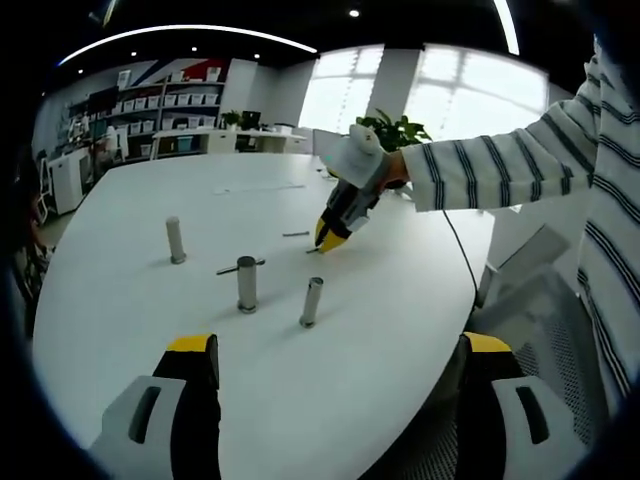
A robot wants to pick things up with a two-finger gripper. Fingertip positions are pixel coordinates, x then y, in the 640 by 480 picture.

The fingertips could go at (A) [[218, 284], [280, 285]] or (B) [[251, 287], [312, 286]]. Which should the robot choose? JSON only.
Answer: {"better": "A", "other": "finger_hits_object"}

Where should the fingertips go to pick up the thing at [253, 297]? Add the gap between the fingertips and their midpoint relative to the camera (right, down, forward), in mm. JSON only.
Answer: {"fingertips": [[222, 286], [276, 281]], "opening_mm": 61, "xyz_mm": [-90, 41, 210]}

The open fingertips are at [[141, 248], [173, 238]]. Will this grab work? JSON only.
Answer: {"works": false, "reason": "finger_hits_object"}

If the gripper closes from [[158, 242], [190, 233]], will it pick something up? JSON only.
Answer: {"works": true}

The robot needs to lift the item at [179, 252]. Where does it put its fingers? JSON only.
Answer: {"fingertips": [[162, 241], [188, 236]]}

